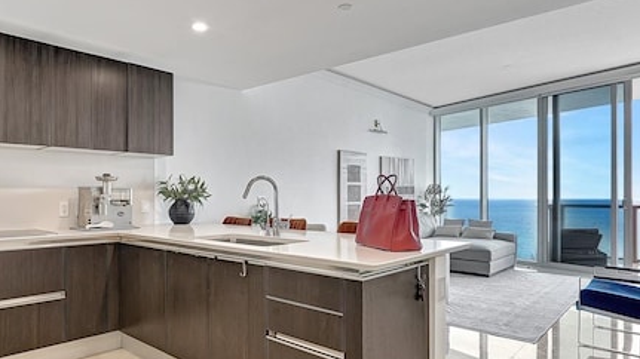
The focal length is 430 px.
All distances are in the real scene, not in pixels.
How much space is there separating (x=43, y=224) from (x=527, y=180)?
7293mm

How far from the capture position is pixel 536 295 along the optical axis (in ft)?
17.6

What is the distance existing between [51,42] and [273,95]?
278 cm

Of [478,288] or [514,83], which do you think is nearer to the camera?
[478,288]

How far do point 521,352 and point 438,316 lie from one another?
1550 mm

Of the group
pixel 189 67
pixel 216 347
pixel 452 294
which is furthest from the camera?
pixel 452 294

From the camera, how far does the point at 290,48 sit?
3.51 m

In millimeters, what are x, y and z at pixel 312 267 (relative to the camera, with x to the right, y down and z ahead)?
(-41, 396, 1926)

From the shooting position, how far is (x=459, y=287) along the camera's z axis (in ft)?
18.5

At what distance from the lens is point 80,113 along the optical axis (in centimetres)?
320

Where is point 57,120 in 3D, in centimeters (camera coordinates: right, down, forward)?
(-199, -45, 305)

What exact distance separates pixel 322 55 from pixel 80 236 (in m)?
2.39

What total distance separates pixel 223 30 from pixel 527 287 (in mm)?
4935

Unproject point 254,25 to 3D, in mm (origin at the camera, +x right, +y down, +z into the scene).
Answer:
(-468, -1066, 3032)

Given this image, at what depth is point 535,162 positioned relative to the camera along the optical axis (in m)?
7.71

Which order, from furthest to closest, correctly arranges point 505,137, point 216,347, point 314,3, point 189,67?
point 505,137 > point 189,67 > point 314,3 > point 216,347

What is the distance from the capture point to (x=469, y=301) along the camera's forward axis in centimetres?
488

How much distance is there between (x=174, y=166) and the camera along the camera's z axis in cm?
418

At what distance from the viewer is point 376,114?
24.2 ft

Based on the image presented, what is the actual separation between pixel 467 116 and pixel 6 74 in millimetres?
7799

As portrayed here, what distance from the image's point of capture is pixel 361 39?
11.1 feet

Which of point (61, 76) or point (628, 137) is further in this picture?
point (628, 137)

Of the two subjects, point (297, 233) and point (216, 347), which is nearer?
point (216, 347)
